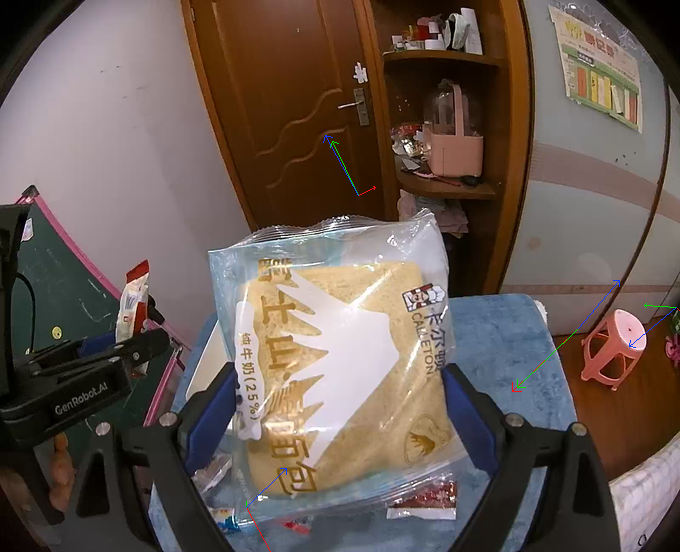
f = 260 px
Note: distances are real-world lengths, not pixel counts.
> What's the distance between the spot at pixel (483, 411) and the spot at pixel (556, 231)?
87.1 centimeters
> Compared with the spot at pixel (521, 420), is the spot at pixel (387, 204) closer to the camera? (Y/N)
N
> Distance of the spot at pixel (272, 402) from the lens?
10.2 centimeters
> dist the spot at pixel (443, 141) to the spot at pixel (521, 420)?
80.1 centimeters
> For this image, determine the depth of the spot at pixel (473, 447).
7.4 centimeters
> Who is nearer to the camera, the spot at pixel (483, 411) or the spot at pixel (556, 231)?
the spot at pixel (483, 411)
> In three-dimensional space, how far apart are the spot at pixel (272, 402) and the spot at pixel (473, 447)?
8.4 centimeters
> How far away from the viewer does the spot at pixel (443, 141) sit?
64.0 centimeters
